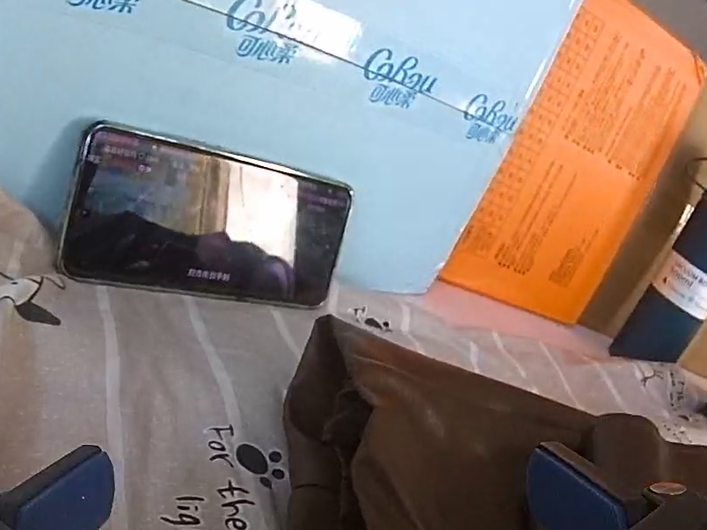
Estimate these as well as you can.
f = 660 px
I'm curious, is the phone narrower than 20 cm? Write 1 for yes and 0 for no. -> 1
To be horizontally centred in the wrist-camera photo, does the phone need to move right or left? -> right
